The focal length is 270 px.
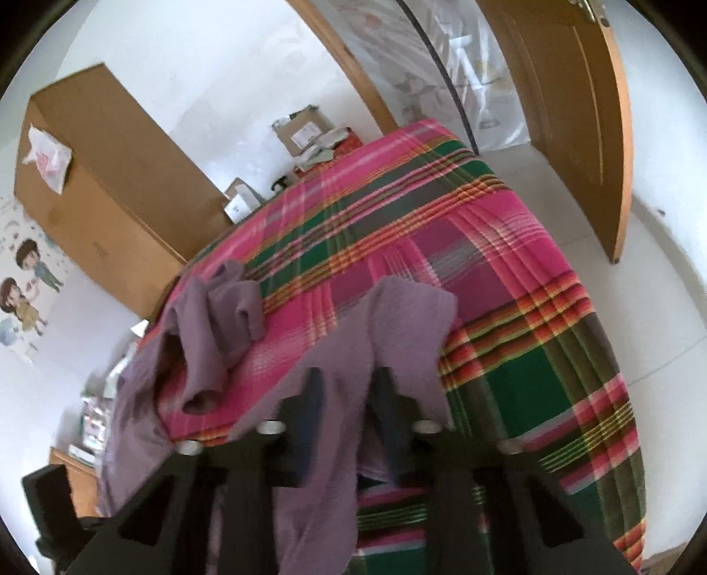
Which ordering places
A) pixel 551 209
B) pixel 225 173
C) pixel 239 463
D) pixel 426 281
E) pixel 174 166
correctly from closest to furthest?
pixel 239 463, pixel 426 281, pixel 551 209, pixel 174 166, pixel 225 173

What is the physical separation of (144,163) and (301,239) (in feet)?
4.218

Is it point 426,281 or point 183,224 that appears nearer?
point 426,281

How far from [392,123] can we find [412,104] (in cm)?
32.6

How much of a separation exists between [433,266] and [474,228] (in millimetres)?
45

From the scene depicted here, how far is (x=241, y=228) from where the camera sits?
504 mm

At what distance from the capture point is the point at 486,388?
0.118 m

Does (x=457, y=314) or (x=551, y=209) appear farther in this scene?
(x=551, y=209)

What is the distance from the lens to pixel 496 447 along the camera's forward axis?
6.6cm

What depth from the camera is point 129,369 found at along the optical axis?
1.394 feet

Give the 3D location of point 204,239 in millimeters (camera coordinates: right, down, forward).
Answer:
(-749, -327, 1212)

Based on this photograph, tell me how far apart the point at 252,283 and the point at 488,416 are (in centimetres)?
22.1

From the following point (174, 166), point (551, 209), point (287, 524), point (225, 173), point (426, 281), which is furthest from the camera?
point (225, 173)

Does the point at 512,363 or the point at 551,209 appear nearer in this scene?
the point at 512,363

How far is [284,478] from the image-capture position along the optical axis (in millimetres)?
66

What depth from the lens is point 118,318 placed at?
4.281ft

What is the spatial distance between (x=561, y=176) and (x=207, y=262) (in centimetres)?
152.8

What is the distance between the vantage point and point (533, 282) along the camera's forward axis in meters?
0.132

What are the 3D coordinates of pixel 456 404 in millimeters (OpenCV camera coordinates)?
(52, 50, 122)

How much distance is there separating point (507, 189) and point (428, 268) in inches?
4.07

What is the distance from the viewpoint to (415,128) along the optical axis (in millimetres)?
367

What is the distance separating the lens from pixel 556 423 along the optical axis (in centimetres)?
8.8

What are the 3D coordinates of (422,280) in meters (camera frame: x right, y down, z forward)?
(0.047, -0.016, 0.179)
